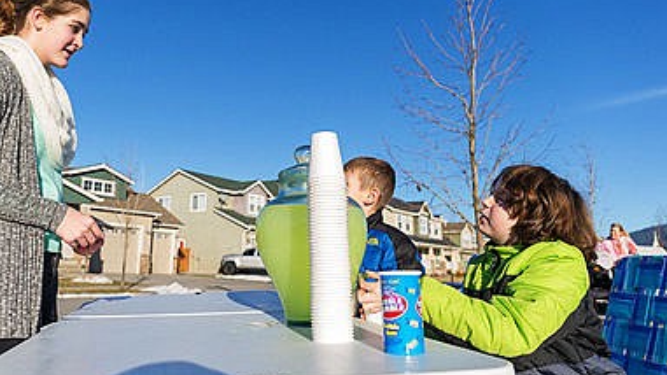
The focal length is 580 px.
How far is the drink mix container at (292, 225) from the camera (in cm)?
129.6
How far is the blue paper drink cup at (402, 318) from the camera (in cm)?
96.0
